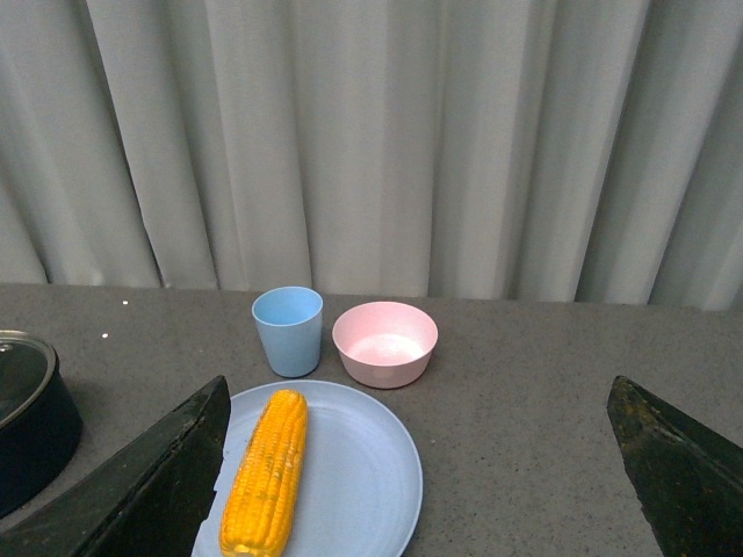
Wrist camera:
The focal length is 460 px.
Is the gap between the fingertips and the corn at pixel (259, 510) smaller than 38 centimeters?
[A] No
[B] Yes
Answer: B
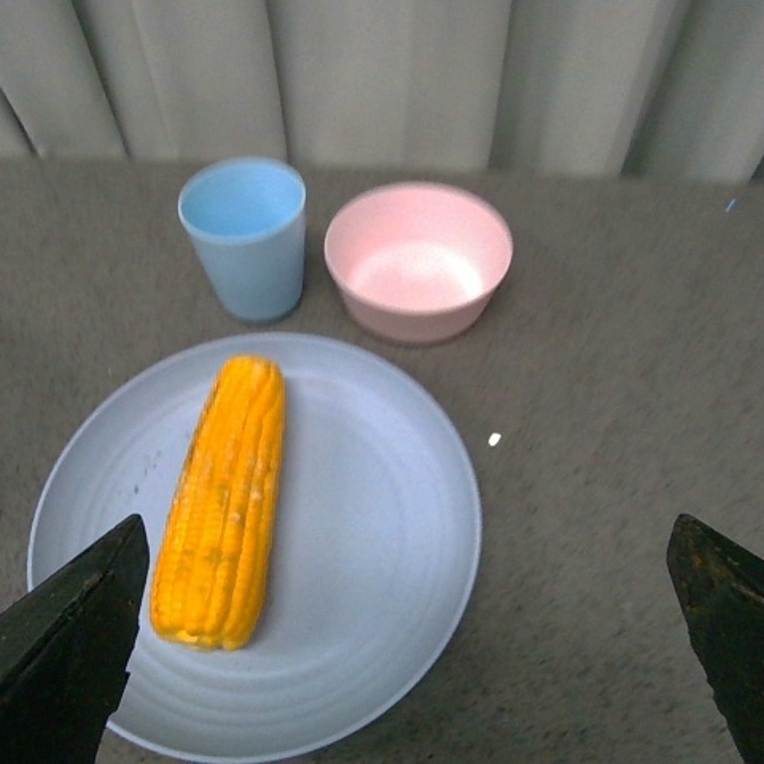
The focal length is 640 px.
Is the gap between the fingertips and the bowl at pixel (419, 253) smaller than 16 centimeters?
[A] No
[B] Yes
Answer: A
